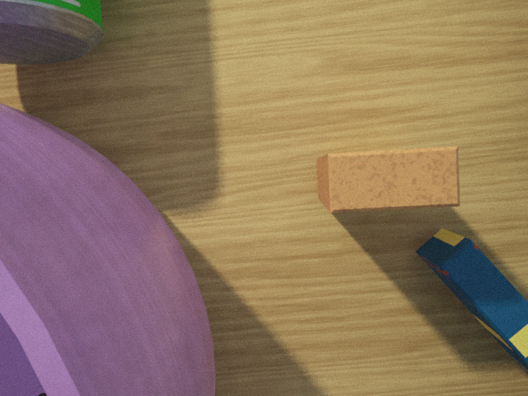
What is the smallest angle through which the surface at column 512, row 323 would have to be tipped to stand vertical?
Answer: 90 deg.
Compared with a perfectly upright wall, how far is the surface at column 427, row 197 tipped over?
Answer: 90 deg.
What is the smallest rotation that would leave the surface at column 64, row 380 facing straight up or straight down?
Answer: 0 deg.
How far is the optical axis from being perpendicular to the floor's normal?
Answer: 85 deg.
